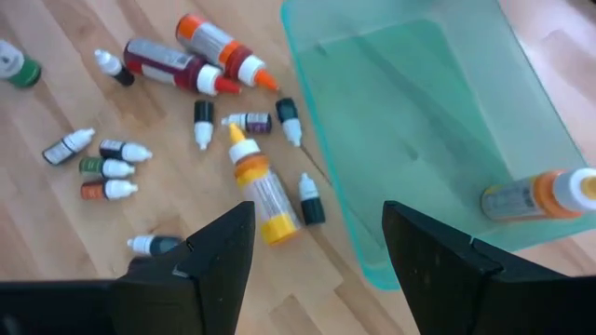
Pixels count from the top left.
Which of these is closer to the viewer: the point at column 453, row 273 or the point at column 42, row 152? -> the point at column 453, row 273
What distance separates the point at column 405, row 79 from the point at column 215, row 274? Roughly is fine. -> 31 cm
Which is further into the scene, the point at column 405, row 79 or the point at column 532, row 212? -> the point at column 405, row 79
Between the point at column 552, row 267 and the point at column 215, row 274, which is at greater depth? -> the point at column 552, row 267
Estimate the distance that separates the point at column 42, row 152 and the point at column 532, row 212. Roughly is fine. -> 43 cm
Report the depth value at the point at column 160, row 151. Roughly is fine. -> 30 cm
